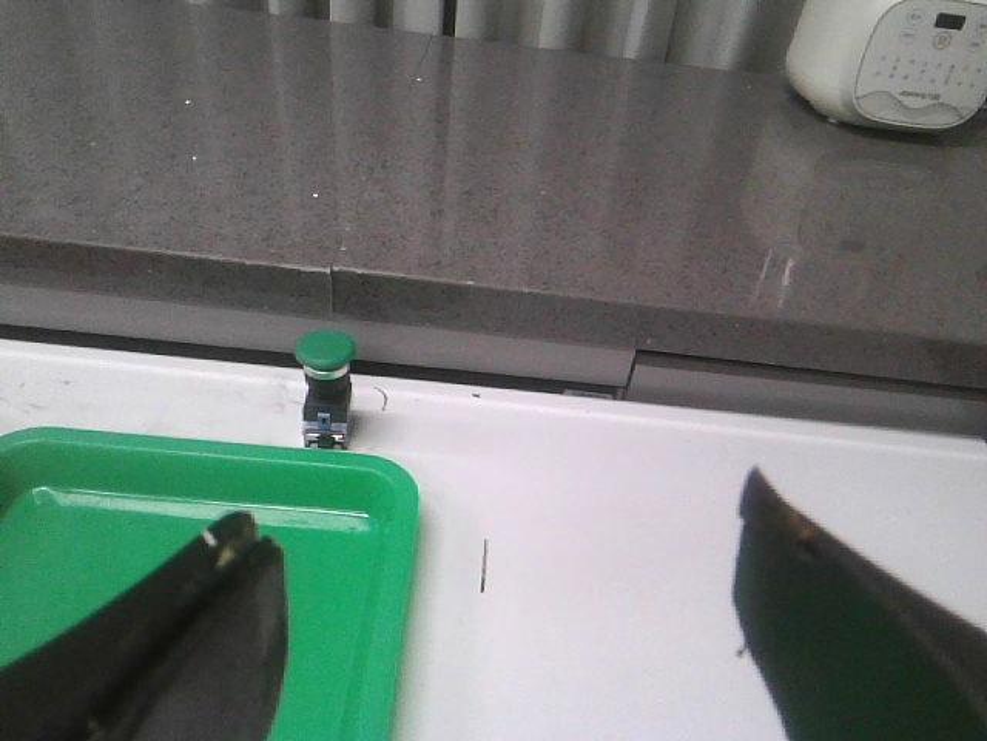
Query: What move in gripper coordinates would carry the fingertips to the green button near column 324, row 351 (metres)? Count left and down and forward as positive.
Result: (0.109, 0.096, 0.351)
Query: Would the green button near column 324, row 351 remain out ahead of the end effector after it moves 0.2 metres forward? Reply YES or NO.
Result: YES
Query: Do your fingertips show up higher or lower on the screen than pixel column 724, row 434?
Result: lower
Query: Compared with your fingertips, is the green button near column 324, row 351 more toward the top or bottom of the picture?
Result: top
